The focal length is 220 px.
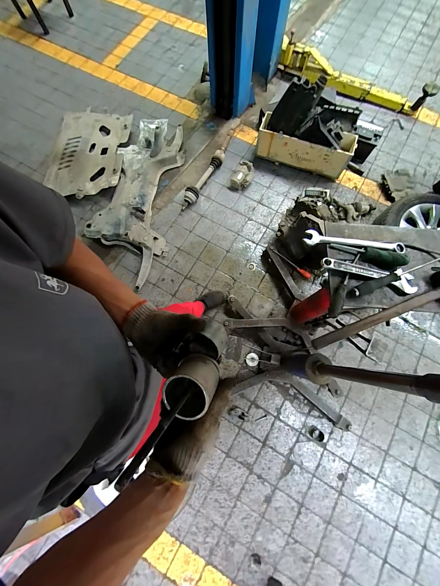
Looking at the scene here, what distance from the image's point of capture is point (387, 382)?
0.49m

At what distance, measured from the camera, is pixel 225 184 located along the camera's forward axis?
65.16 inches

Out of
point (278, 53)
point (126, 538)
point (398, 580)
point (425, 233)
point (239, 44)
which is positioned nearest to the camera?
point (126, 538)

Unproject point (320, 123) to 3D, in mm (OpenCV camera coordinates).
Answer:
(643, -1082, 1399)

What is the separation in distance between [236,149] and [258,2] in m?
0.86

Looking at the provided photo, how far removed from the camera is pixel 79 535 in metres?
0.28

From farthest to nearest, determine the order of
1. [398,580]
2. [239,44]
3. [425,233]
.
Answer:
[239,44]
[398,580]
[425,233]

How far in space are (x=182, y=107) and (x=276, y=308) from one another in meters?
1.87

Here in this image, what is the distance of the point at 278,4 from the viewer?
4.863ft

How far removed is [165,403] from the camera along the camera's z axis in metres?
0.30

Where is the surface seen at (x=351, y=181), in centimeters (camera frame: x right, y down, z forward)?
(98.4, -84.0, 165.1)

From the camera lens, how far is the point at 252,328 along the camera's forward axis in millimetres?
1335

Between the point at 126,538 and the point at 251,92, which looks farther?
the point at 251,92

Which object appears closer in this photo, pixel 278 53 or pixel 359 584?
pixel 359 584

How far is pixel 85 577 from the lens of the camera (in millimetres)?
241

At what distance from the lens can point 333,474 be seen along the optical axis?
1196 mm

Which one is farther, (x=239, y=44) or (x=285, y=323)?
(x=239, y=44)

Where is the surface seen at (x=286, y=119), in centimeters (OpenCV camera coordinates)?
(44.1, -115.2, 145.7)

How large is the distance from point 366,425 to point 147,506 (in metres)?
1.45

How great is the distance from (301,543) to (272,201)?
2.02 m

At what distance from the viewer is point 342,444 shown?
4.030ft

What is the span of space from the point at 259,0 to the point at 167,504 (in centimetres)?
244.8

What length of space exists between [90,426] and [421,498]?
5.696 ft
